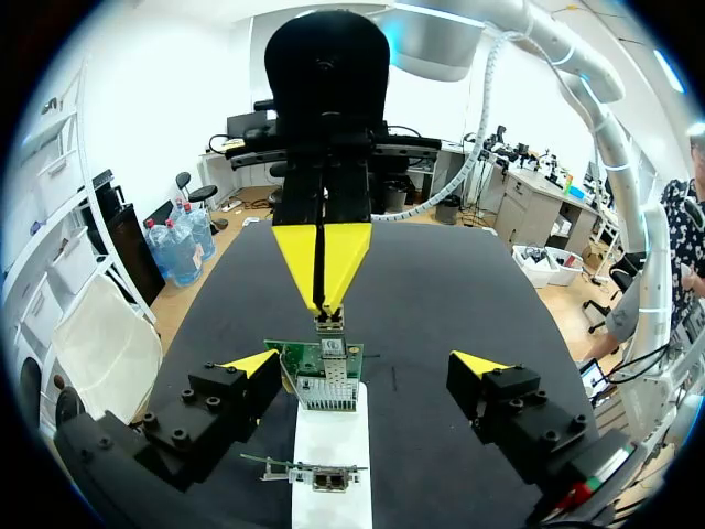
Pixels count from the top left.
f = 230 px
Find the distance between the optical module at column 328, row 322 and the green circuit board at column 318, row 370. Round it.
7 centimeters
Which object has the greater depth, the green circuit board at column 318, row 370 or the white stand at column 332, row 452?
the white stand
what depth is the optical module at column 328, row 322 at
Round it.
12 centimeters
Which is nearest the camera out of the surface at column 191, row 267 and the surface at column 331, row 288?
the surface at column 331, row 288
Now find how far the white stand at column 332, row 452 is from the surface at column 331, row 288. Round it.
20 centimeters
